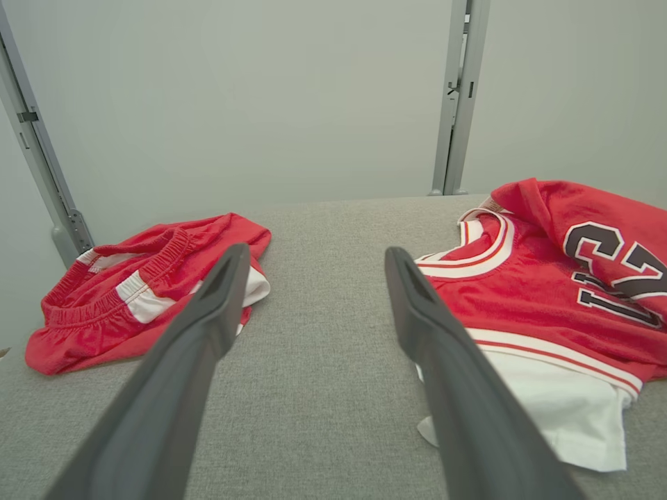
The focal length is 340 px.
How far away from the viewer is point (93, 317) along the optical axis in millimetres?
269

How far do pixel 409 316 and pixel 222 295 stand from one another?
4.6cm

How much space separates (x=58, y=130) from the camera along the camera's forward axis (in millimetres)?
748

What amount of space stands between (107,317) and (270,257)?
16.9cm

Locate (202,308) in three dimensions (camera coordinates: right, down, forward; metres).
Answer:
(-0.030, 0.014, 0.077)

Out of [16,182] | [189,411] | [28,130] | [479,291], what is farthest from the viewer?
[28,130]

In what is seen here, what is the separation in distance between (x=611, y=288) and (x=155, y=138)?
2.881ft

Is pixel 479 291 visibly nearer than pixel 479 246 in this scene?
Yes

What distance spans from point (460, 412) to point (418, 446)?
0.587ft

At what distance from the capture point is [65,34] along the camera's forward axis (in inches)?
25.75

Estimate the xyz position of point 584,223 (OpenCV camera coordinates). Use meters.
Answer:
(0.223, -0.023, 0.313)

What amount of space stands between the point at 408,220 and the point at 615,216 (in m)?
0.21

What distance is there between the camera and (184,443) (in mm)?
66

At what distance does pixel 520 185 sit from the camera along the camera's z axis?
1.181 feet

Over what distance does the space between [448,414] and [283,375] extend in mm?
203

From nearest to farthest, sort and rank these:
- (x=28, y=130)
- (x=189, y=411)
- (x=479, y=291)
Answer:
(x=189, y=411) → (x=479, y=291) → (x=28, y=130)

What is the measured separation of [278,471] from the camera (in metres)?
0.20

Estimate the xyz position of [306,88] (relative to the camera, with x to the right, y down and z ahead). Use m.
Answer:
(-0.060, -0.371, 0.763)

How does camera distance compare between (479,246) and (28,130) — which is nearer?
(479,246)

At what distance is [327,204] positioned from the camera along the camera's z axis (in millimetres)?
526

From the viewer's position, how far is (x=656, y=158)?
92.0cm

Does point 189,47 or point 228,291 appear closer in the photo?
point 228,291

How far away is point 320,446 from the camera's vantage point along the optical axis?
213 mm
